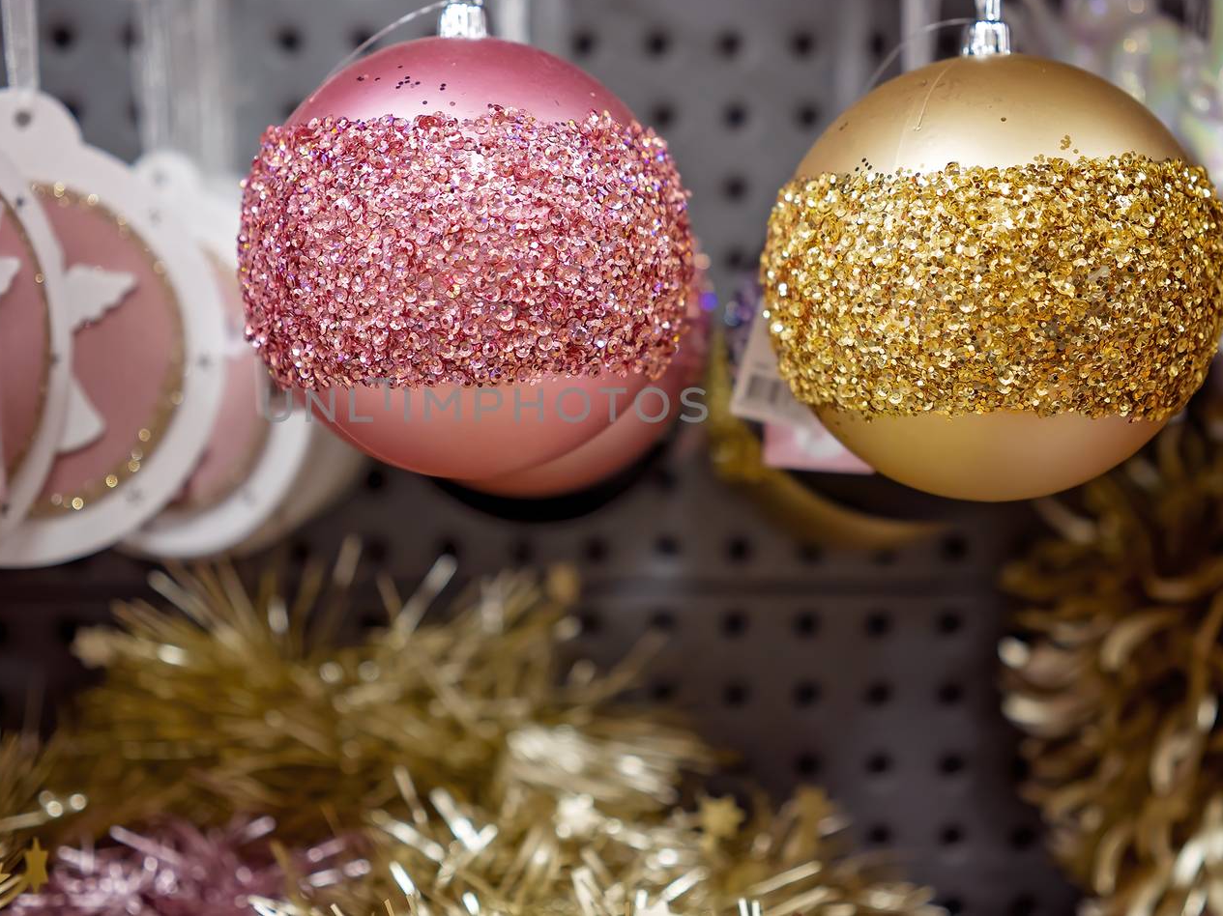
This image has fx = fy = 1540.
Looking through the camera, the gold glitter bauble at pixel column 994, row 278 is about 25.5 centimetres away.
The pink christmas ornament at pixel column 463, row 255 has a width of 7.6 centimetres.
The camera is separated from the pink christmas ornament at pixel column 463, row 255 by 25.3 centimetres.
